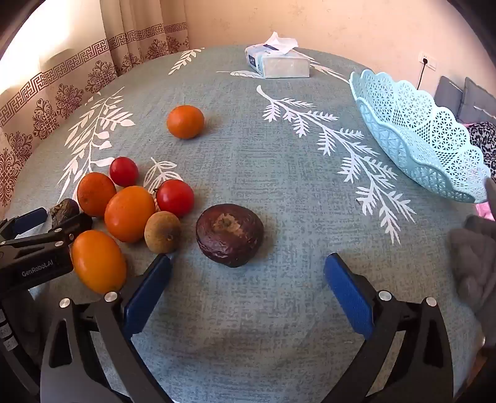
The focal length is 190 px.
Width-wise, the wrinkled dark fruit @ x=229, y=231 comes in at four centimetres.
The camera sees the small brown fruit @ x=162, y=228 at a depth of eleven centimetres.
The tissue pack @ x=267, y=60 and the wrinkled dark fruit @ x=229, y=231 differ in depth, and the closer of them is the wrinkled dark fruit.
